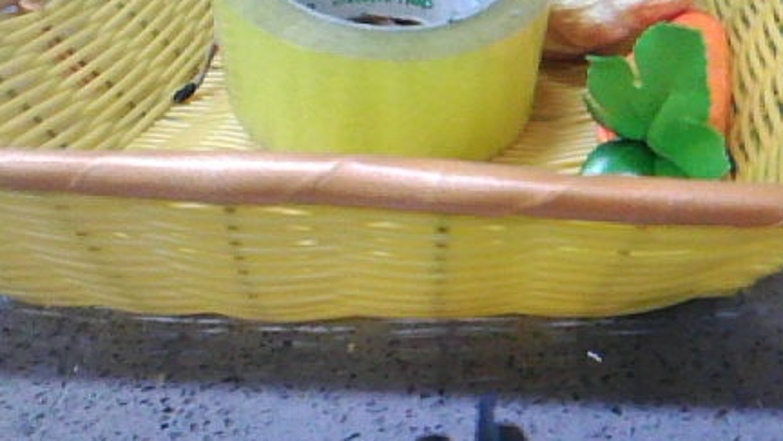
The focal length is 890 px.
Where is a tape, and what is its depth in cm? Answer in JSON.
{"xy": [381, 0], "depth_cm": 34.2}
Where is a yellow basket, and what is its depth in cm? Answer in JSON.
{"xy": [48, 178], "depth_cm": 19.4}
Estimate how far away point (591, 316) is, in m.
0.237
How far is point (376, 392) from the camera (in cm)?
22.1
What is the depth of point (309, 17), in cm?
26.1
